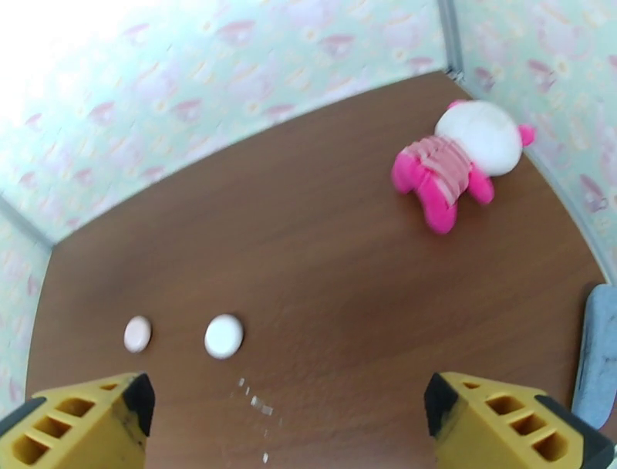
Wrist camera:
Prompt: left or right of the jaws: the plush toy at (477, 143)
A) left
B) right
Response: B)

Prompt: What is the projected distance from the fingertips to the plush toy along the approach direction?
A) 0.185 metres
B) 0.290 metres
Response: B)

Prompt: Vertically, in the gripper's view, how far is the plush toy from the jaws' center line?
A) up by 0.032 metres
B) down by 0.032 metres
Response: A)

